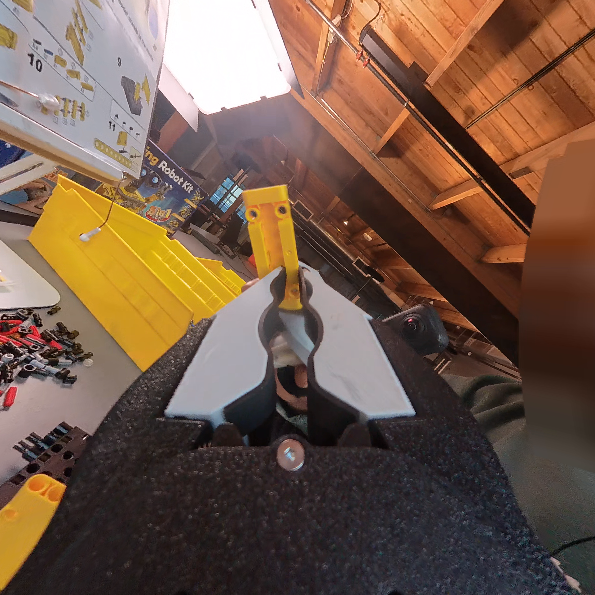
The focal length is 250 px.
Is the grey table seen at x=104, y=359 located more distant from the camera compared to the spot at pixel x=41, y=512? yes
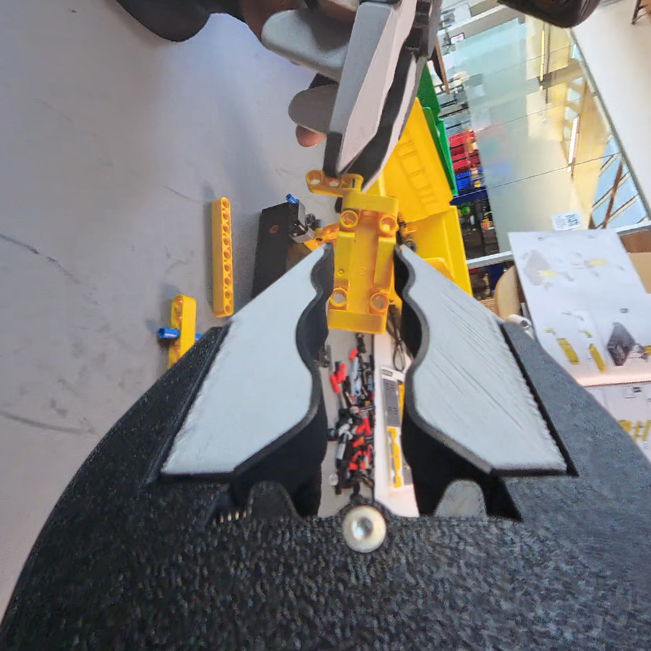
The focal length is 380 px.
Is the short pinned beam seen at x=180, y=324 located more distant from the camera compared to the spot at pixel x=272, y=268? no
